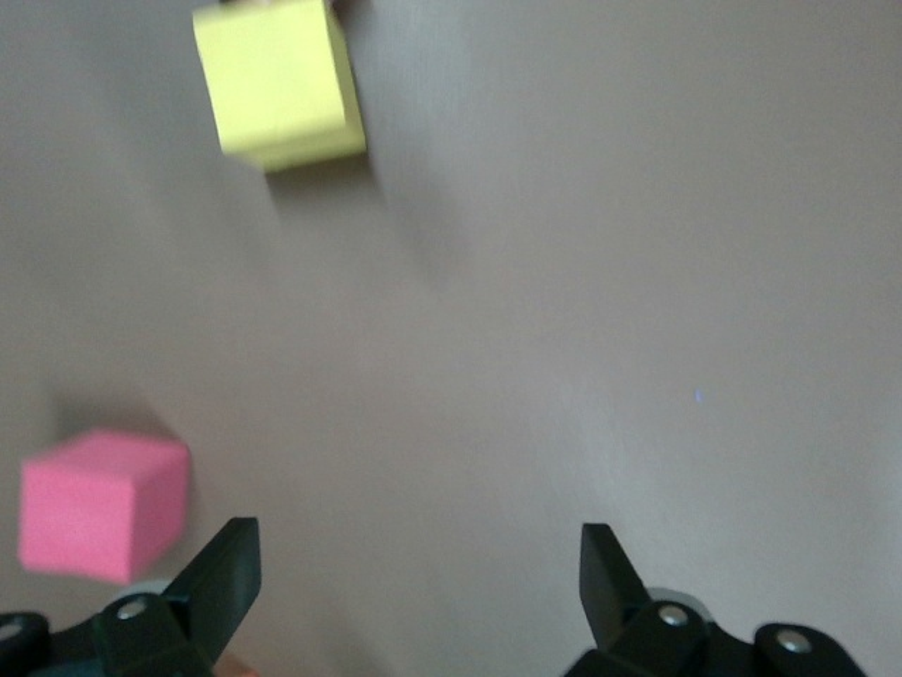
my fingertips and the pink block at pixel (104, 497): how far apart?
A: 34 cm
B: 22 cm
B
In the wrist camera, up or down from the end effector centerline, how far is the yellow block at pixel (276, 64)?
A: up: 19 cm
B: down: 19 cm
A
With respect to the gripper, is the yellow block at pixel (276, 64) located on the left or on the right?
A: left
B: right
A
